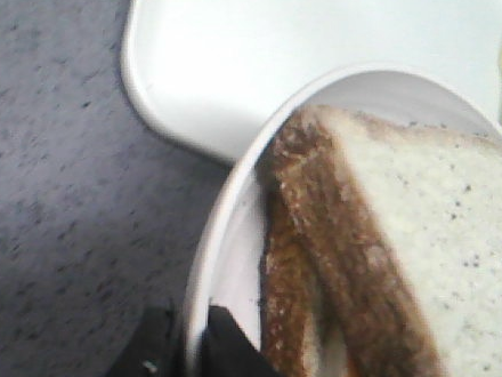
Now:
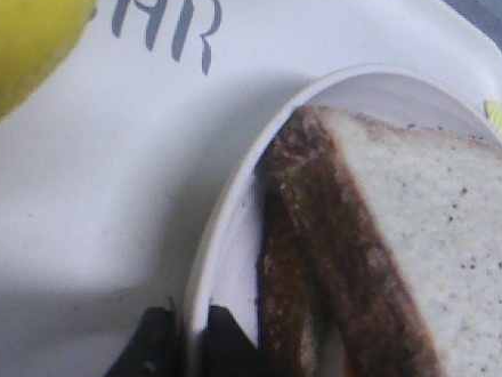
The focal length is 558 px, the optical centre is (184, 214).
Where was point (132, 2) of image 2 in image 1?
out of view
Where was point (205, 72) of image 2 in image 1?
out of view
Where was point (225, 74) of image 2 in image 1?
out of view
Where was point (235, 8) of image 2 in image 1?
out of view
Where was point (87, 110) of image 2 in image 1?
out of view
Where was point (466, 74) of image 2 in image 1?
[491, 17]
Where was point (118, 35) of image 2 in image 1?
out of view
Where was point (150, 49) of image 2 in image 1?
out of view
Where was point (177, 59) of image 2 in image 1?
out of view
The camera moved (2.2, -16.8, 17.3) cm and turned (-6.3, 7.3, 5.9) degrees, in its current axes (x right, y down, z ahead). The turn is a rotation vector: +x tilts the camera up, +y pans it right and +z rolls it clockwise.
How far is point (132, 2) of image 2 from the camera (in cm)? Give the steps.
Same point in image 1: out of view, so can't triangulate
Depth ≈ 16.4 cm
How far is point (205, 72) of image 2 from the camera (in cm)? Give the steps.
Same point in image 1: out of view, so can't triangulate
Depth ≈ 17.9 cm
